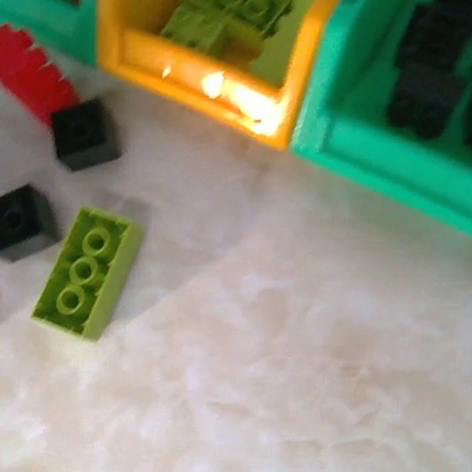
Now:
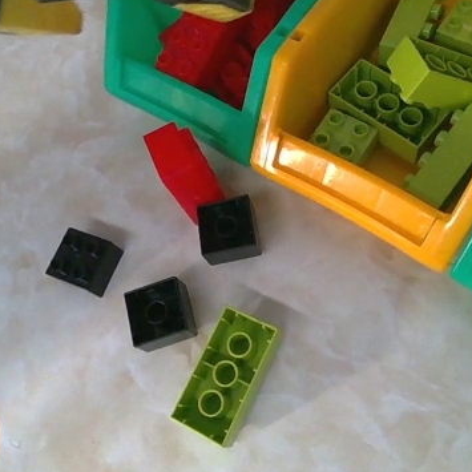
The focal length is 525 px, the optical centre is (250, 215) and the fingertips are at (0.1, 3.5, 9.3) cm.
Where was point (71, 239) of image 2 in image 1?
out of view
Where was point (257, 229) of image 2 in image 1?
[113, 132]
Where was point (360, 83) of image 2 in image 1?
out of view
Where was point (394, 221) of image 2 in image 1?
[237, 104]
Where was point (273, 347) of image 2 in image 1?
[130, 242]
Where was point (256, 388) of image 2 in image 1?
[117, 283]
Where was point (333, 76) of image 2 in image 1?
out of view
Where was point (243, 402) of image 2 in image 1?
[101, 295]
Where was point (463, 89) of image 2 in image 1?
out of view
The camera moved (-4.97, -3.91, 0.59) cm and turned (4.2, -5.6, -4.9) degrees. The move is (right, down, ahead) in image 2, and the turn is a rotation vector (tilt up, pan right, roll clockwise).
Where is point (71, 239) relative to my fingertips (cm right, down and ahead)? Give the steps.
Match in image 1: out of view, so can't triangulate
Depth by eye ≈ 31.6 cm
Right of the camera = (x − centre x) × depth ÷ focal length = (71 − 250) × 31.6 ÷ 525 = -10.8 cm
Down from the camera = (y − centre y) × depth ÷ focal length = (239 − 215) × 31.6 ÷ 525 = 1.4 cm
From the fingertips = (right, down, depth) − fingertips = (-10.8, 1.4, 31.6) − (0.1, 3.5, 9.3) = (-10.9, -2.1, 22.3) cm
Between the fingers? no
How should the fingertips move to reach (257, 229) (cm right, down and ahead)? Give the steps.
Match in image 1: (113, 132)
Lens distortion: small
Without the rotation = (113, 132) rotated by (-4.2, 5.6, 4.9) degrees = (173, 163)
Parallax in x = 173 − 257 = -84 px
Pixels from centre = 173 − 250 = -77 px
Depth = (focal length × move right − pixels from centre × move ahead) ÷ parallax = (525 × (-4.97) − (-77) × 0.59) ÷ (-84) = (-2609.25 − (-45.43)) ÷ (-84) = -2563.82 ÷ (-84) = 30.5 cm
Right of the camera = (x − centre x) × depth ÷ focal length = (257 − 250) × 30.5 ÷ 525 = 0.4 cm
Down from the camera = (y − centre y) × depth ÷ focal length = (229 − 215) × 30.5 ÷ 525 = 0.8 cm
From the fingertips = (right, down, depth) − fingertips = (0.4, 0.8, 30.5) − (0.1, 3.5, 9.3) = (0.3, -2.7, 21.2) cm
Between the fingers? no
